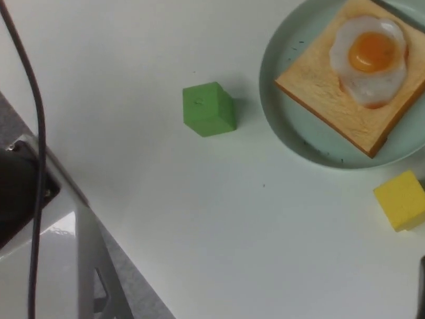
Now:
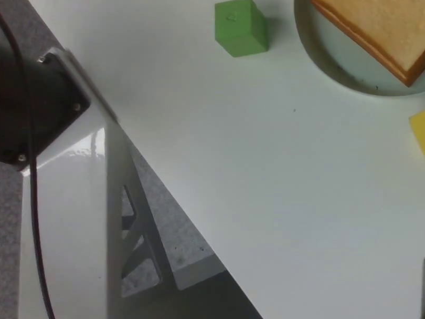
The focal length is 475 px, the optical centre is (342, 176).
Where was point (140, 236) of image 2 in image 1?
[113, 317]
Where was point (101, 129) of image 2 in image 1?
[71, 213]
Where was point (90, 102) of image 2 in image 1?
[60, 188]
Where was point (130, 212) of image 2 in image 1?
[102, 294]
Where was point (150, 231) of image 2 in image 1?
[123, 312]
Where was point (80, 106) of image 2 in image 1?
[49, 192]
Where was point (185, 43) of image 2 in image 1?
[155, 125]
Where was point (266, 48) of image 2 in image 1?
[234, 127]
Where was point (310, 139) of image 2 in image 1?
[280, 213]
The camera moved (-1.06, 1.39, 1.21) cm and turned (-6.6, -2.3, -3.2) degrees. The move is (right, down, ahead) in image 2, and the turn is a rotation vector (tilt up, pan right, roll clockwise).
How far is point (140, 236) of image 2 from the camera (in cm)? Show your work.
Match in image 1: (113, 317)
Lens distortion: small
Corrected for the turn = (113, 317) rotated by (6.6, 2.3, 3.2) degrees = (136, 245)
Shift in y = 245 − 236 = 9 px, too small to triangulate
Depth by eye ≈ 55.5 cm
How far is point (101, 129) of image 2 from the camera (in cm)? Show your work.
Match in image 1: (71, 213)
Lens distortion: small
Corrected for the turn = (71, 213) rotated by (6.6, 2.3, 3.2) degrees = (96, 144)
Shift in y = 144 − 129 = 15 px
Pixels from centre = 144 − 176 = -32 px
Depth = (focal length × move down − pixels from centre × move ahead) ÷ shift = (475 × 1.39 − (-32) × 1.21) ÷ 15 = (660.25 − (-38.72)) ÷ 15 = 698.97 ÷ 15 = 46.6 cm
